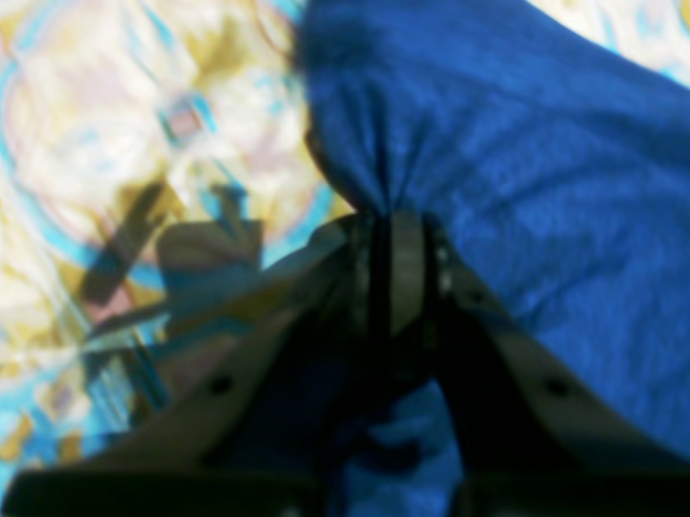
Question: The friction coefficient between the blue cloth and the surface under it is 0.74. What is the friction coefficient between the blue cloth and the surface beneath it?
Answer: It is 0.74.

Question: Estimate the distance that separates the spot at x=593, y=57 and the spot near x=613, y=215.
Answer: Approximately 5.2 centimetres

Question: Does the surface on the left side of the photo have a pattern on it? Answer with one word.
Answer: Yes

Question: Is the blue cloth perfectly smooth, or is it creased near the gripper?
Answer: The blue cloth is creased and bunched near the gripper.

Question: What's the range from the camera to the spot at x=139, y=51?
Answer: Approximately 11.1 centimetres

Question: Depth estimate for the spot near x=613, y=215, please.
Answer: Approximately 12.0 centimetres

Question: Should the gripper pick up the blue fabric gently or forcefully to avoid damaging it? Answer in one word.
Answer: Gently

